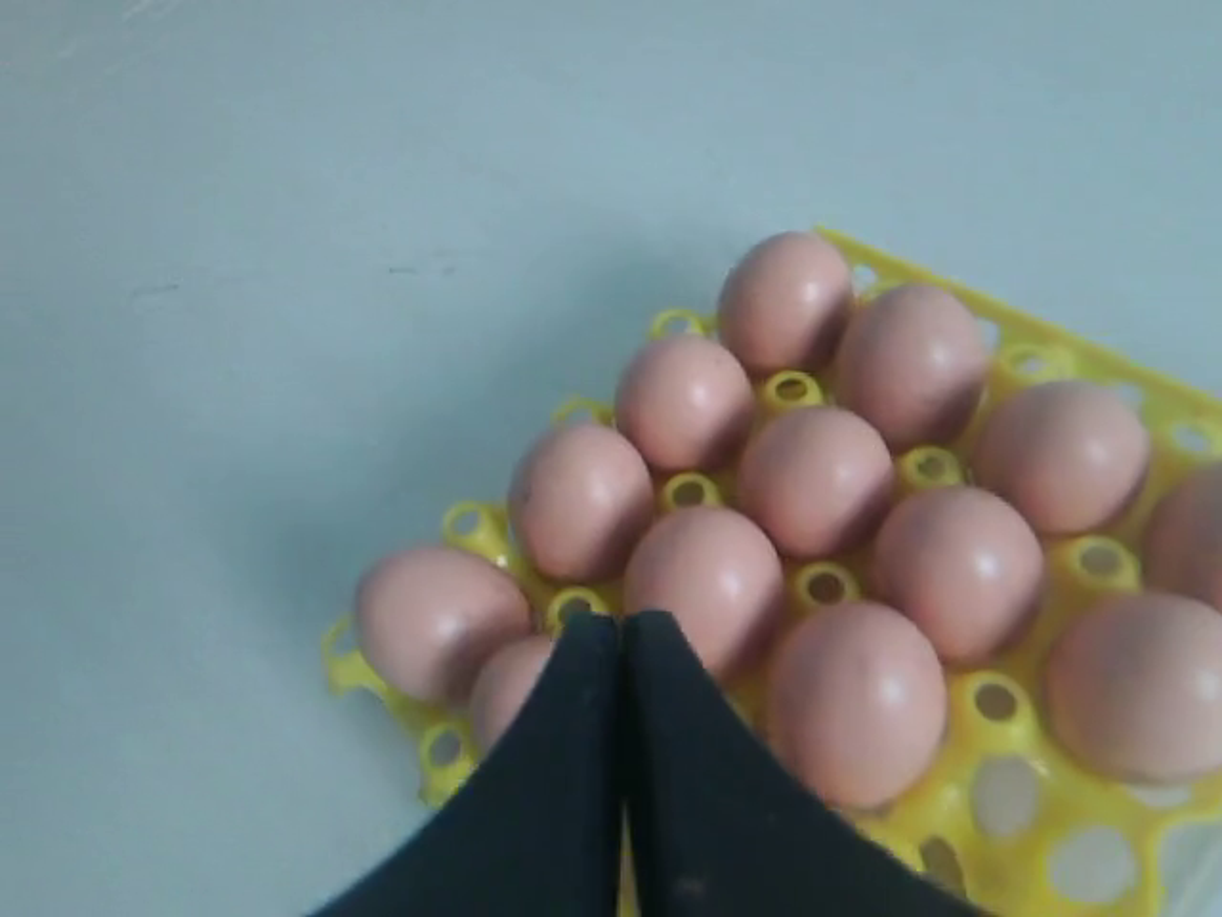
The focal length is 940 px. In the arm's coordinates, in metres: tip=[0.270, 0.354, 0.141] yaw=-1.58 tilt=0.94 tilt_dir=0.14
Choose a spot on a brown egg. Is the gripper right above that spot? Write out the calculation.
Brown egg: pixel (1135, 667)
Where the gripper would land: (718, 864)
Error right in the picture: about 0.093 m
Error up in the picture: about 0.026 m
Picture right, in the arm's axes = (cos(yaw), sin(yaw)) = (cos(-1.58), sin(-1.58)) = (-0.009, -1.000)
Picture up, in the arm's axes = (-sin(yaw), cos(yaw)) = (1.000, -0.009)
Move = error right * picture right + error up * picture up = 0.093 * (-0.009, -1.000) + 0.026 * (1.000, -0.009) = (0.025, -0.093) m
Target = tip + move = (0.270, 0.354) + (0.025, -0.093) = (0.295, 0.261) m
Distance to move = sqrt(0.025^2 + (-0.093)^2) = 0.096 m
Lined up (within 0.02 m)? 0.096 >= 0.02, so no
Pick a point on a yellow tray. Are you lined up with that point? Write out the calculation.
Yellow tray: pixel (1003, 868)
Where the gripper would land: (718, 864)
Error right in the picture: about 0.065 m
Error up in the picture: about -0.007 m
Picture right, in the arm's axes = (cos(yaw), sin(yaw)) = (cos(-1.58), sin(-1.58)) = (-0.009, -1.000)
Picture up, in the arm's axes = (-sin(yaw), cos(yaw)) = (1.000, -0.009)
Move = error right * picture right + error up * picture up = 0.065 * (-0.009, -1.000) + (-0.007) * (1.000, -0.009) = (-0.008, -0.065) m
Target = tip + move = (0.270, 0.354) + (-0.008, -0.065) = (0.262, 0.289) m
Distance to move = sqrt((-0.008)^2 + (-0.065)^2) = 0.065 m
Lined up (within 0.02 m)? 0.065 >= 0.02, so no
